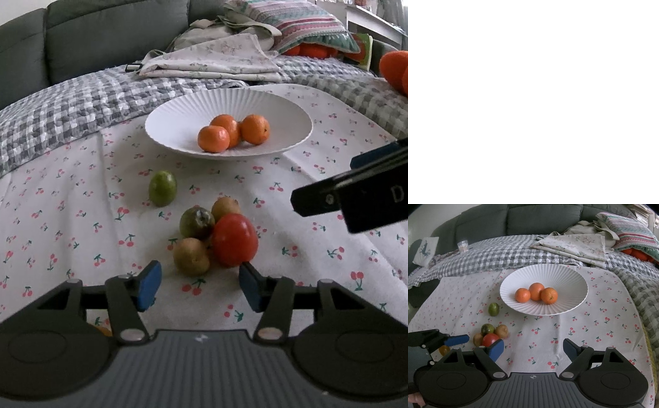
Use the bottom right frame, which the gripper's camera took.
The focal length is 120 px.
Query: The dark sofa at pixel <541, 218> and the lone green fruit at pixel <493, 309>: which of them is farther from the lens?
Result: dark sofa
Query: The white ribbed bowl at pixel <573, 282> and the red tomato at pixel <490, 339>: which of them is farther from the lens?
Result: white ribbed bowl
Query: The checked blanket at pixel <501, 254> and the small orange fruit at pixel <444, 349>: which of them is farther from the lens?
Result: checked blanket
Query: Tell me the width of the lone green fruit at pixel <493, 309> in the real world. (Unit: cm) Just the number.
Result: 2.7
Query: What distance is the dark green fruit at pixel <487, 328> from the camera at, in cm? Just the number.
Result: 21.5
